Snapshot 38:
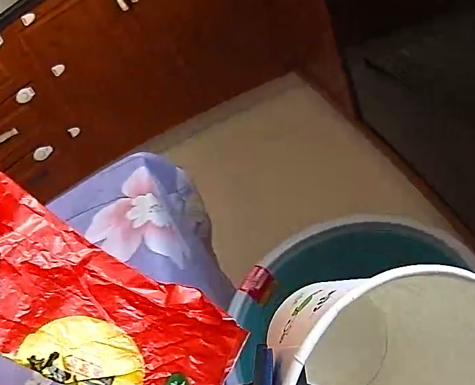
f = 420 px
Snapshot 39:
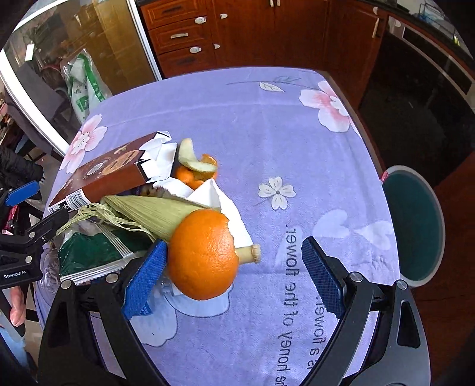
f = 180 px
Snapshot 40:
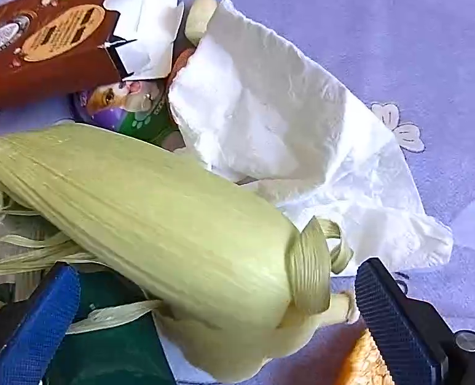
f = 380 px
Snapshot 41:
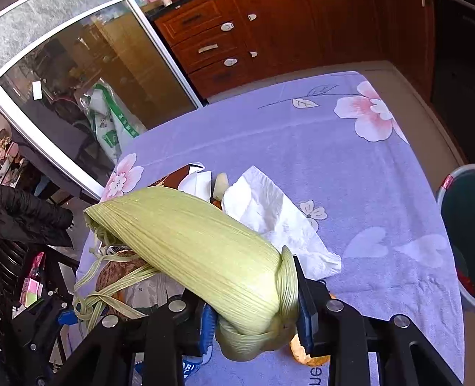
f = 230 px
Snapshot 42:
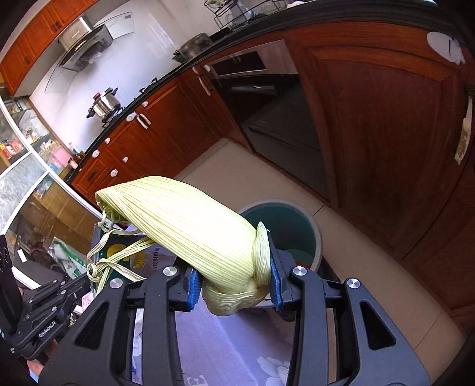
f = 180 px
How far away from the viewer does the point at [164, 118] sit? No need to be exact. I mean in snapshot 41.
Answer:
1.1 m
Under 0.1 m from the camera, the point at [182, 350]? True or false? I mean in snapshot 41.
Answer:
true
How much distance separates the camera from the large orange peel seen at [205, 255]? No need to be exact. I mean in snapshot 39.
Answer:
0.1 m
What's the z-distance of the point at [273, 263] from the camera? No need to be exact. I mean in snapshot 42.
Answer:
0.1 m
